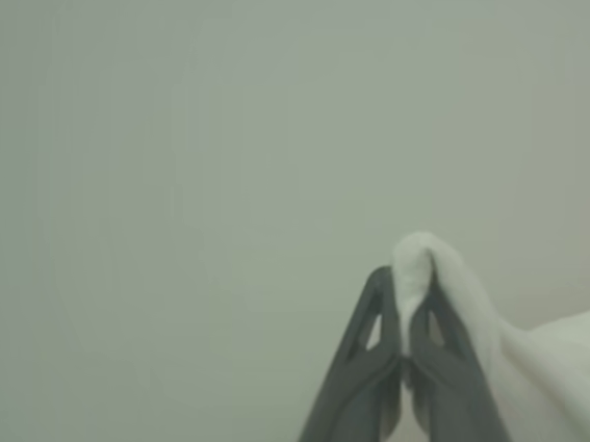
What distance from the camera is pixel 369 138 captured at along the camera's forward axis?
0.235m

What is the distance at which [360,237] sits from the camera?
218 mm

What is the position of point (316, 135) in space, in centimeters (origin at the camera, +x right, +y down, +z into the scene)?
(1.0, -3.9, 24.2)

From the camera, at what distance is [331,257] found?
0.222 m

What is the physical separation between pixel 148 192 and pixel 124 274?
0.123ft

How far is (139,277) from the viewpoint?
9.58 inches

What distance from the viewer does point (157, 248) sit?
24.1cm

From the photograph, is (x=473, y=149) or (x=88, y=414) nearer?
(x=473, y=149)

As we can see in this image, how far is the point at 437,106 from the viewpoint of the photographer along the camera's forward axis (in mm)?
236

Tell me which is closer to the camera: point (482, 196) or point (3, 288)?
point (482, 196)

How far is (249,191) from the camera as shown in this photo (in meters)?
0.238

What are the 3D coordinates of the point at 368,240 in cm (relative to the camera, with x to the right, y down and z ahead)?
(3.1, 0.8, 21.7)

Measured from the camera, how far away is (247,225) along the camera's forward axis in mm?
233

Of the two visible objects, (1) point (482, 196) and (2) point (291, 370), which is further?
(2) point (291, 370)

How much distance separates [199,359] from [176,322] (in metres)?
0.019

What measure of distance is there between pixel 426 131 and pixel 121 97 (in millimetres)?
144

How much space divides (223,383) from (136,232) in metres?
0.077

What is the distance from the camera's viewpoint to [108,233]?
247 mm

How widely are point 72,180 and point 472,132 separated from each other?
180mm

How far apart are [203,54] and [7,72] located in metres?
0.088

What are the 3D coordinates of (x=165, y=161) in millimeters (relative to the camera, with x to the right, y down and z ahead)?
(-57, -27, 257)
